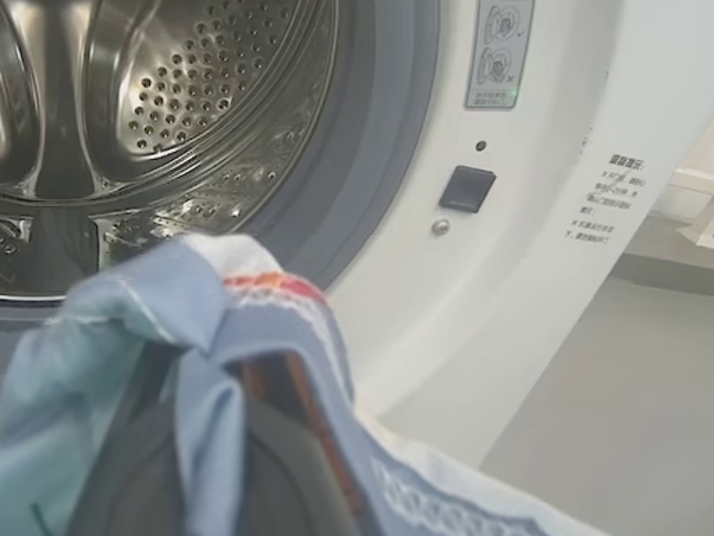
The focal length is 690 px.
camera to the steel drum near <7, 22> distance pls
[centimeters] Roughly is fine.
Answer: Its depth is about 49 centimeters.
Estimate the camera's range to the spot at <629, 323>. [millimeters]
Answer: 1344 millimeters.
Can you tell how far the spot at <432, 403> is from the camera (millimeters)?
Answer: Looks like 400 millimeters.
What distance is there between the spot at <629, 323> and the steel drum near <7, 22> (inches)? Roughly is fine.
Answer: Around 46 inches.
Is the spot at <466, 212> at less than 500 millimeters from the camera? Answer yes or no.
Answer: Yes
